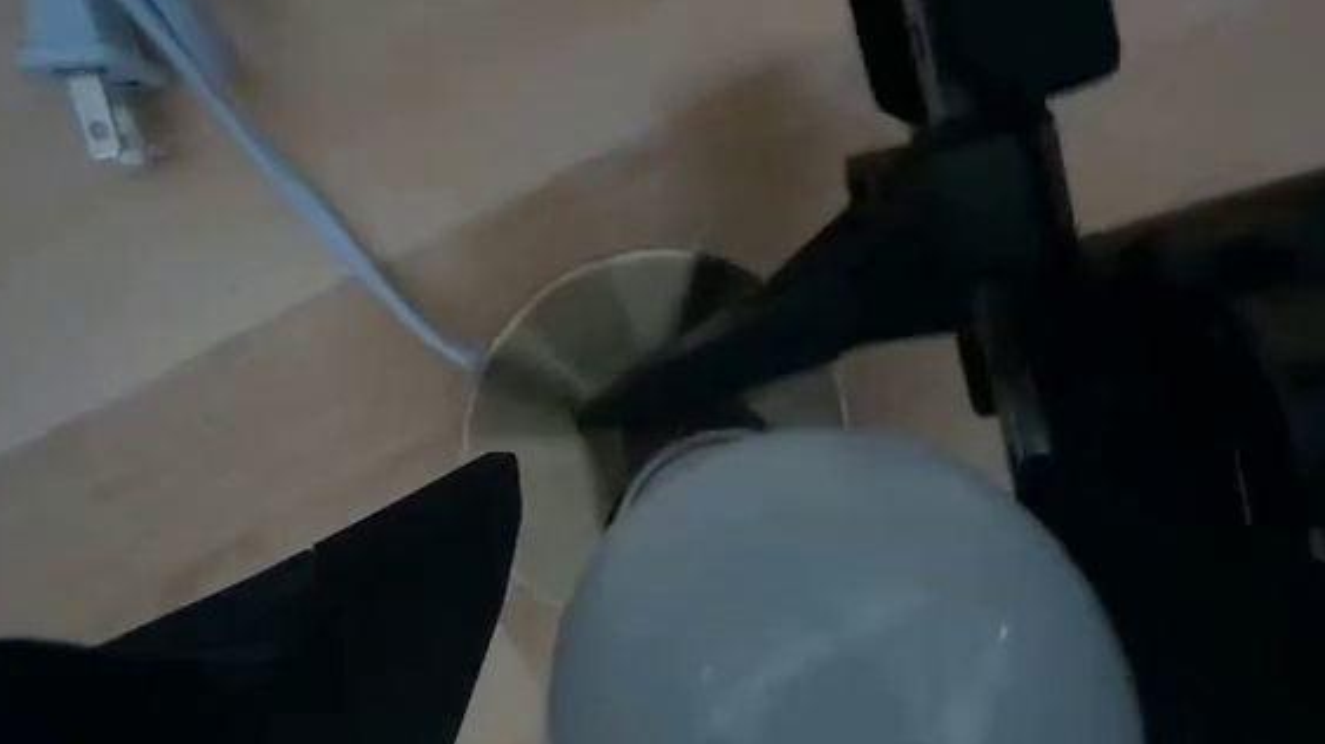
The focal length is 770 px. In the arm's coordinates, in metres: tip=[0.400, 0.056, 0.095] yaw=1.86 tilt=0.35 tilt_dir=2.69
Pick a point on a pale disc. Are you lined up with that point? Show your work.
Pale disc: at (601, 319)
Where the gripper would land: (648, 381)
Offset right in the picture ≈ -0.012 m
Offset up in the picture ≈ 0.017 m
Picture right, in the arm's axes = (cos(yaw), sin(yaw)) = (cos(1.86), sin(1.86)) = (-0.285, 0.958)
Picture up, in the arm's axes = (-sin(yaw), cos(yaw)) = (-0.958, -0.285)
Move = offset right * picture right + offset up * picture up = -0.012 * (-0.285, 0.958) + 0.017 * (-0.958, -0.285) = (-0.013, -0.016) m
New position = tip + move = (0.400, 0.056) + (-0.013, -0.016) = (0.387, 0.040) m
Length of the move = sqrt((-0.013)^2 + (-0.016)^2) = 0.021 m
Lined up (within 0.02 m)? 0.021 >= 0.02, so no
